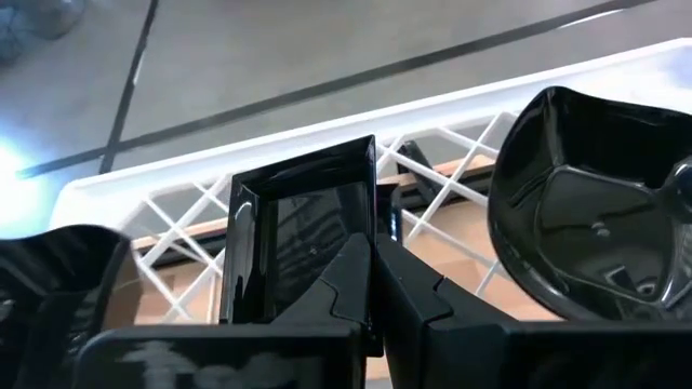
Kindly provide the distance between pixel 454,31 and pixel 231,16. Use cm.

136.1 centimetres.

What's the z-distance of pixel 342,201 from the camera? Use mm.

134 millimetres.

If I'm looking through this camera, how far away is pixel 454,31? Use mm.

1642 millimetres.

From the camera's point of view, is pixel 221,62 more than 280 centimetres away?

No.

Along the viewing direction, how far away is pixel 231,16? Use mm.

2168 millimetres.

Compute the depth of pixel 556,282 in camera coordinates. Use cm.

12.0 centimetres.

